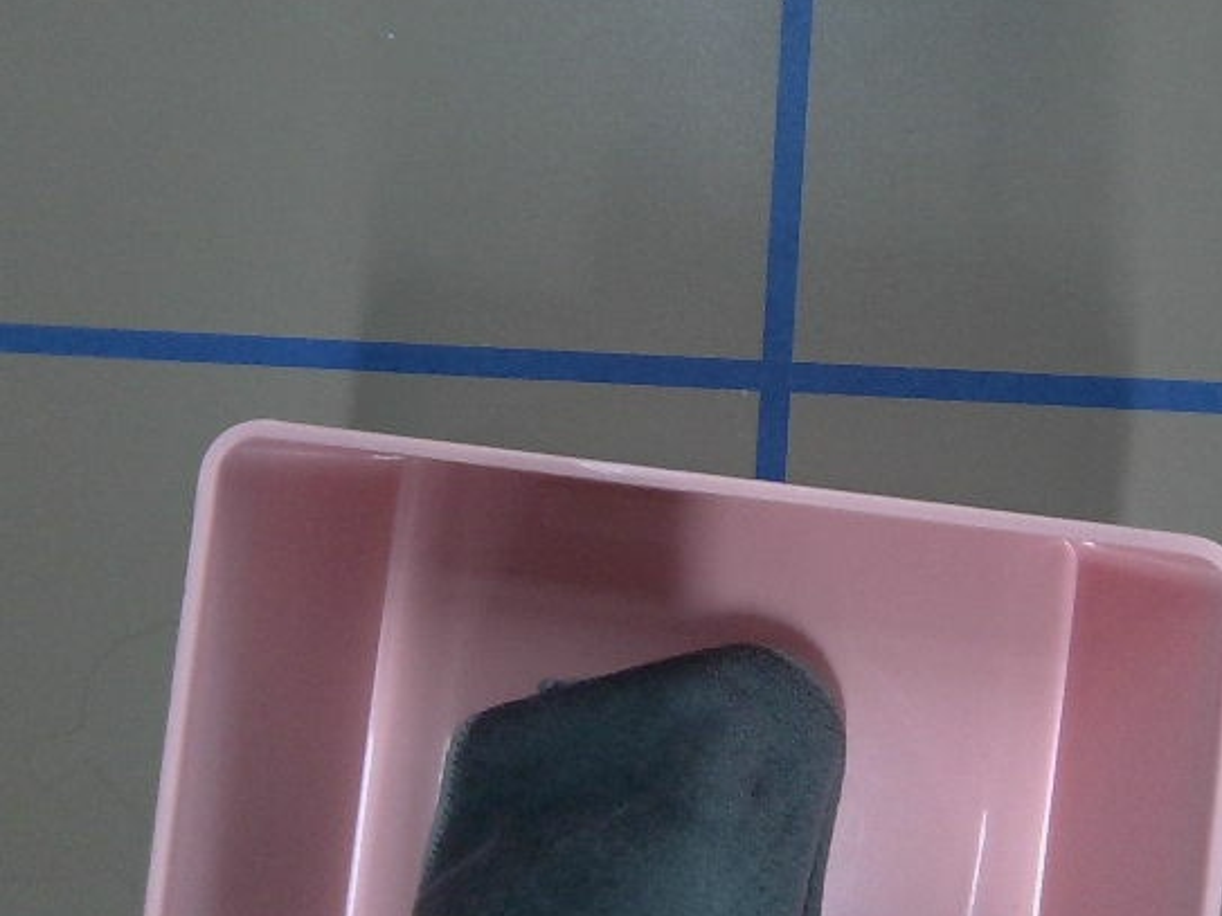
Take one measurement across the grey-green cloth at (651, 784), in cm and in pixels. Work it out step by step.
Real size: about 12.6 cm
Edges: (444, 784), (838, 784)
Size in pixels = 838 - 444 = 394 px
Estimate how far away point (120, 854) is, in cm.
35.6
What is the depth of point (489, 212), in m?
0.352
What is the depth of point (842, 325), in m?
0.342
